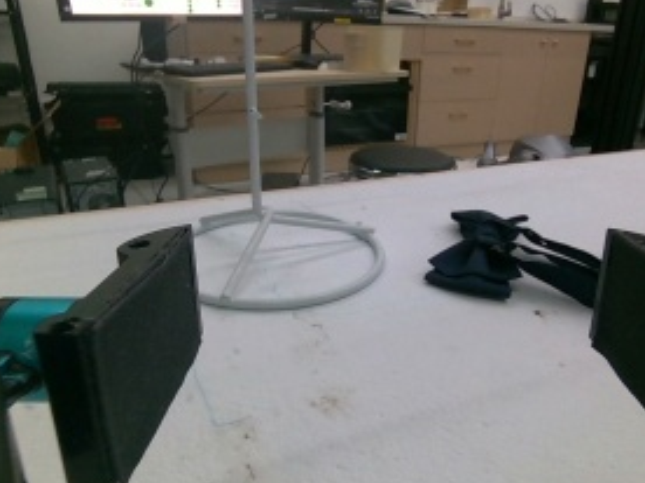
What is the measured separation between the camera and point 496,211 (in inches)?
15.86

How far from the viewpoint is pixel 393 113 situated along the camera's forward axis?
2943 mm

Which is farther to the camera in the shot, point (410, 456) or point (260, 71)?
point (260, 71)

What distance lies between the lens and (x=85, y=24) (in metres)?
2.708

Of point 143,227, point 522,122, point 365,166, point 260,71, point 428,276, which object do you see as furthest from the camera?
point 522,122

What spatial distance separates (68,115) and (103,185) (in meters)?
1.161

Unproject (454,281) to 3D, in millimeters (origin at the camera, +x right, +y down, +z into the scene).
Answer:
(74, 22, 280)

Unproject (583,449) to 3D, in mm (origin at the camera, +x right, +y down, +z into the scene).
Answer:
(92, 73, 175)

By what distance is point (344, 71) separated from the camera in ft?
5.437

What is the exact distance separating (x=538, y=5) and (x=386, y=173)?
2587 mm

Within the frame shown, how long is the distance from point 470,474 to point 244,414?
0.084 meters

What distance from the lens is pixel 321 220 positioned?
1.233 ft

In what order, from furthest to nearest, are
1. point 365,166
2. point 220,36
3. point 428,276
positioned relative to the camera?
point 220,36 > point 365,166 > point 428,276

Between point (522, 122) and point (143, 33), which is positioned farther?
point (522, 122)

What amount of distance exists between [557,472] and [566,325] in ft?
0.329

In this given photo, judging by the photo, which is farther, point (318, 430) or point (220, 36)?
point (220, 36)

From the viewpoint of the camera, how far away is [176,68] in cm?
143.9

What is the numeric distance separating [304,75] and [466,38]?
169.2cm

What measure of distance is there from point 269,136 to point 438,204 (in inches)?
65.33

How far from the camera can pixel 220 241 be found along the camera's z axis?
34.3cm

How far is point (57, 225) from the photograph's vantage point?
0.371 meters

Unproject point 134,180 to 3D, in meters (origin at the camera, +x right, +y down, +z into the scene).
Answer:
(-0.981, -0.319, 2.692)

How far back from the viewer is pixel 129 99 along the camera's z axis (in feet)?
8.320
